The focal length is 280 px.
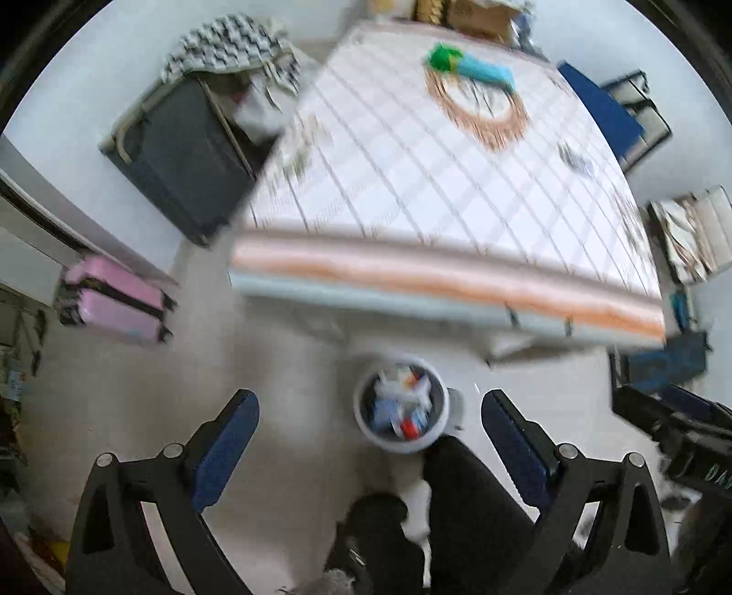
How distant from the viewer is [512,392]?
0.958 m

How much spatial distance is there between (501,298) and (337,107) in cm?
39.8

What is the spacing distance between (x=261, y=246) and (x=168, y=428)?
109.6 cm

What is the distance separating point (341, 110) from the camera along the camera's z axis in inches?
14.96

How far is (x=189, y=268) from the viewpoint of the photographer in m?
1.096

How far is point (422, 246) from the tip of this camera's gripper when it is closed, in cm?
21.4

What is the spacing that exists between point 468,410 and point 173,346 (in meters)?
1.232

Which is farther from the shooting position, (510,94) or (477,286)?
(510,94)

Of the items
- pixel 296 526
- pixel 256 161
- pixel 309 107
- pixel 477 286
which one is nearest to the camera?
pixel 477 286

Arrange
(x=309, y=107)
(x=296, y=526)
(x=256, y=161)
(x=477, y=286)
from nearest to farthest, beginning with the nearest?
1. (x=477, y=286)
2. (x=309, y=107)
3. (x=296, y=526)
4. (x=256, y=161)

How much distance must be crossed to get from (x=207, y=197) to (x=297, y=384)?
32.99 inches

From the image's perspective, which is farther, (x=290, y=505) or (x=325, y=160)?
(x=290, y=505)

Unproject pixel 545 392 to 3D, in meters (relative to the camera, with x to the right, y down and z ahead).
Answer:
(0.720, 0.333, 0.953)

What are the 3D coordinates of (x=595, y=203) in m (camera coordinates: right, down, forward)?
(0.386, -0.183, 0.335)

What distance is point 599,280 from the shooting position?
0.972ft

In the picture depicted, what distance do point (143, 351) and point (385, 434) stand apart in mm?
1127

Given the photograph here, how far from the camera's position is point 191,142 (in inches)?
28.67

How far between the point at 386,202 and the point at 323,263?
4.33 inches

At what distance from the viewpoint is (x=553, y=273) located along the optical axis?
0.298 m

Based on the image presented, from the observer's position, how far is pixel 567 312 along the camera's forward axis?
11.24 inches

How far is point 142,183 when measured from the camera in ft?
2.219

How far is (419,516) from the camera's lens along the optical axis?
0.831 m

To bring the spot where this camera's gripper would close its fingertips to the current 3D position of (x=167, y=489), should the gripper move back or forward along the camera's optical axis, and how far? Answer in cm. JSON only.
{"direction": "back", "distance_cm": 8.5}

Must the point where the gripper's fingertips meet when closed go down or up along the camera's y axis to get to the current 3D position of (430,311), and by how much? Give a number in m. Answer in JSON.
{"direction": "up", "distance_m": 0.035}

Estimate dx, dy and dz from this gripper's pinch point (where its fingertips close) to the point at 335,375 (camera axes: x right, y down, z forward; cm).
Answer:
(-12.1, 19.3, 84.8)

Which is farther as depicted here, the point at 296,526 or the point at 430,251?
the point at 296,526

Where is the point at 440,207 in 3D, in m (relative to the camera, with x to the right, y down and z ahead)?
(0.088, -0.129, 0.322)
